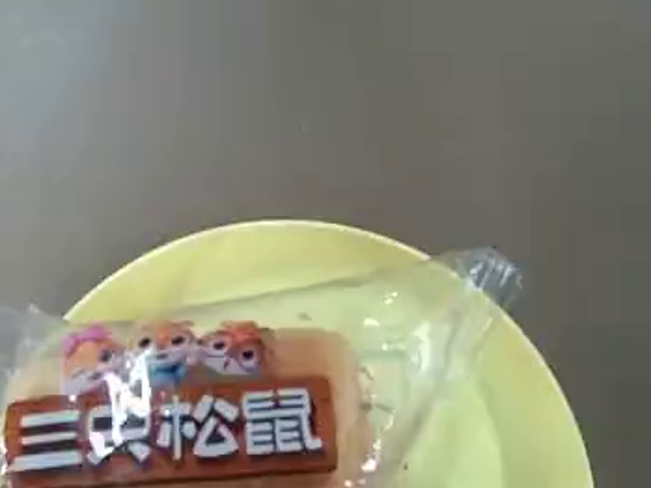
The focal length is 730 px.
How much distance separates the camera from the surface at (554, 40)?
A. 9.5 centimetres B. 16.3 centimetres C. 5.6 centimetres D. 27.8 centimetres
D
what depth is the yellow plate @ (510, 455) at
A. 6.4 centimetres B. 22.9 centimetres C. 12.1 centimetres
B
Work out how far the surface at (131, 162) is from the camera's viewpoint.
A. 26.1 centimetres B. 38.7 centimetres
A
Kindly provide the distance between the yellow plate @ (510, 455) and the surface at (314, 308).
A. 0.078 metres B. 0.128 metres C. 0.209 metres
A
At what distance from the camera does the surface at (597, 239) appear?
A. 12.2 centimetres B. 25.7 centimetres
B
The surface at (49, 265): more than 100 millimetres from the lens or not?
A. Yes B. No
A
